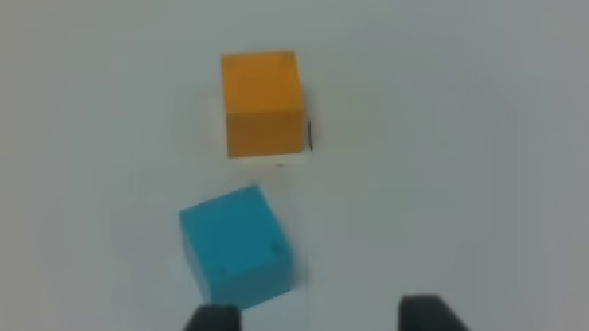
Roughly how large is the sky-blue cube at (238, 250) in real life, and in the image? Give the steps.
Real size ≈ 5.3 cm
Endpoints: (217, 198), (259, 302)
Size in pixels = √((259 − 217)² + (302 − 198)²) = 112 px
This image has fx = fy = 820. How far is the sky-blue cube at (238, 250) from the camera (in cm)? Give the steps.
Depth = focal length × real size ÷ size in pixels = 820 × 5.3 ÷ 112 = 38.8 cm
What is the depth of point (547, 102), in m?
0.48
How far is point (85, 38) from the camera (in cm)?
49.3
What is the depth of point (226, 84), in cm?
42.4
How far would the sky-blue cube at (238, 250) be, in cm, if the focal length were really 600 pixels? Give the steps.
Depth = focal length × real size ÷ size in pixels = 600 × 5.3 ÷ 112 = 28.4 cm
